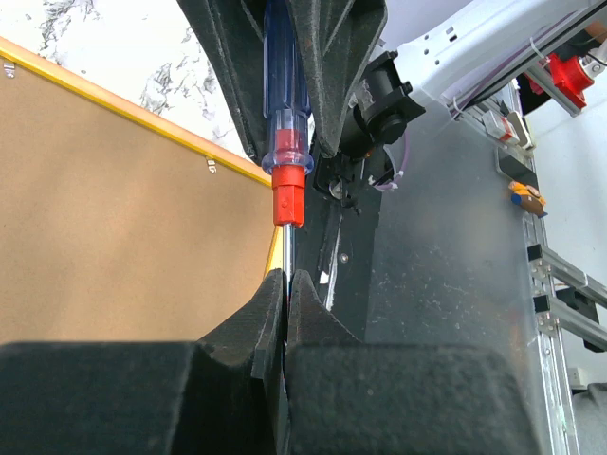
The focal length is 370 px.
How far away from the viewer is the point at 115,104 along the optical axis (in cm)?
37.9

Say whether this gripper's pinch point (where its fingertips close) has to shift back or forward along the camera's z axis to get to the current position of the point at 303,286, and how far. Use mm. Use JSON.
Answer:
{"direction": "back", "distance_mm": 28}

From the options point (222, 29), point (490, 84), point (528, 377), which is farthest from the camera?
point (490, 84)

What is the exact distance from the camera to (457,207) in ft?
2.192

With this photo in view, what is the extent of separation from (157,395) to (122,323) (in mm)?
325

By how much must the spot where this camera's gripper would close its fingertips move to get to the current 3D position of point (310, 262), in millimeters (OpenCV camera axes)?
(12, 18, 308)

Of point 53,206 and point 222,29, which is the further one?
point 53,206

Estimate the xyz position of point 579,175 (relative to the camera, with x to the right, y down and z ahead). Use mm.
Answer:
(1687, -349, 2278)

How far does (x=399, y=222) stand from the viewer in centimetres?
56.8

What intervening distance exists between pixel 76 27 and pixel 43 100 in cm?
11.4

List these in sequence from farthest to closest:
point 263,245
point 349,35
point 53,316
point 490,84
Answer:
1. point 490,84
2. point 263,245
3. point 53,316
4. point 349,35

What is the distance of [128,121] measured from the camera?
15.21 inches

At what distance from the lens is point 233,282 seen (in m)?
0.384

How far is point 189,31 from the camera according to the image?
0.486m

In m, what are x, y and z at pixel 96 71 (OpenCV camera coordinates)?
(-0.227, -0.173, 0.397)

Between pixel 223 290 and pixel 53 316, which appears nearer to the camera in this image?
pixel 53 316

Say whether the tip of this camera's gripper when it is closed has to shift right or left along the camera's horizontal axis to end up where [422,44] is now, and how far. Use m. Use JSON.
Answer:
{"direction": "right", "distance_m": 0.135}

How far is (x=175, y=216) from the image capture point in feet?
1.237

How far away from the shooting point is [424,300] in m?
0.536

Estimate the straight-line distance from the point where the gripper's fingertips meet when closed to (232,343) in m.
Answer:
0.072

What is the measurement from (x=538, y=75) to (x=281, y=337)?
142.0 cm

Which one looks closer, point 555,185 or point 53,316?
point 53,316

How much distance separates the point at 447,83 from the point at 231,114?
34.9 cm

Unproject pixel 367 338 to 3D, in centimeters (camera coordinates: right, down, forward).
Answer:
(7.5, 13.2, 45.8)

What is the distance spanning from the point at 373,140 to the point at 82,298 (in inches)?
14.50

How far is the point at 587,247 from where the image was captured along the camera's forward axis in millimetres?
2054

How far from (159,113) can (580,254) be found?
238.8cm
